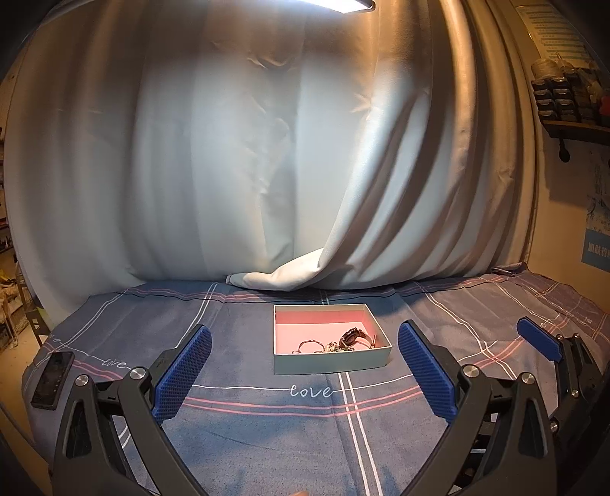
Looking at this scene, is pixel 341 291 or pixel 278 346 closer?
pixel 278 346

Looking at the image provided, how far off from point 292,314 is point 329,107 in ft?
1.443

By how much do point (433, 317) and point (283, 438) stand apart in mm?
438

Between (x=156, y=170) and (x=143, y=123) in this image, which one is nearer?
(x=143, y=123)

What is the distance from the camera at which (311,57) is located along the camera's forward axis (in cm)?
35.3

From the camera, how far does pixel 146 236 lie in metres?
0.518

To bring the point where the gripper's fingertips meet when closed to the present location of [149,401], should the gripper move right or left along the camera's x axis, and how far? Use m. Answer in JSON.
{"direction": "left", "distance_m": 0.054}

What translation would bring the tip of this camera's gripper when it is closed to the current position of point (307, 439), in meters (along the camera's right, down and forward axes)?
(0.003, 0.193, 0.097)

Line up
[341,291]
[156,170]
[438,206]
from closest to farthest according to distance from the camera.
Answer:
[156,170] → [438,206] → [341,291]

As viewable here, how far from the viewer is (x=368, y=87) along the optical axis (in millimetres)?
389

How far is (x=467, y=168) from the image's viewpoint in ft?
1.566

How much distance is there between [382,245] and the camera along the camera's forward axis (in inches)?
20.96

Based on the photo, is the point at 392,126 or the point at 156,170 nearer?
the point at 392,126

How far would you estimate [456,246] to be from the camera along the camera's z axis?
2.033 ft

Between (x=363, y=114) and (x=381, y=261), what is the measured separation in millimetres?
342

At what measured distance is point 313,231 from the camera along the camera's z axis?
1.785ft

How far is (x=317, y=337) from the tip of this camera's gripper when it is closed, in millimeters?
349

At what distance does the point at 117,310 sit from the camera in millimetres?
464

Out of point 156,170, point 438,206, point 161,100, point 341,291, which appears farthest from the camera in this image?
point 341,291

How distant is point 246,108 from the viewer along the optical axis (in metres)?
0.423

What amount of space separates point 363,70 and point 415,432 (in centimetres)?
65.2

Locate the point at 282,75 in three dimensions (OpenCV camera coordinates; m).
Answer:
(-0.052, -0.416, 0.418)

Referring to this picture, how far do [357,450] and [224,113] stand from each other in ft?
2.009

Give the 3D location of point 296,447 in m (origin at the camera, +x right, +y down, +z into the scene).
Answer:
(-0.010, 0.230, 0.214)

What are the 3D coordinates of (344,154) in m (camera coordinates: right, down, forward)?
(0.082, -0.213, 0.452)

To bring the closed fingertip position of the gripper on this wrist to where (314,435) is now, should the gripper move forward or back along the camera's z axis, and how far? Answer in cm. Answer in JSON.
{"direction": "forward", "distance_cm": 10.5}

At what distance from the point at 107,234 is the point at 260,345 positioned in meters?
0.516
